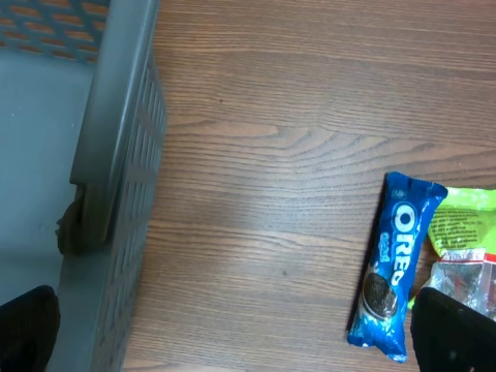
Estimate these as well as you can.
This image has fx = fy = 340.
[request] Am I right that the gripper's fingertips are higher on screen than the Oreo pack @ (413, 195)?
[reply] no
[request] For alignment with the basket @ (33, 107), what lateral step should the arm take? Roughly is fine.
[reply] 23 cm left
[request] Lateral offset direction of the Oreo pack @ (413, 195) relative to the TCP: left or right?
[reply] right
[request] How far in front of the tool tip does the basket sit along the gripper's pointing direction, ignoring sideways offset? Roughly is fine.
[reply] 31 cm
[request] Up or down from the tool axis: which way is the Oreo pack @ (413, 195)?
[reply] down
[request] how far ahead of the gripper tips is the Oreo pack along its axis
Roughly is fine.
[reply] 25 cm
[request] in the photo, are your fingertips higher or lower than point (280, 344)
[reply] higher
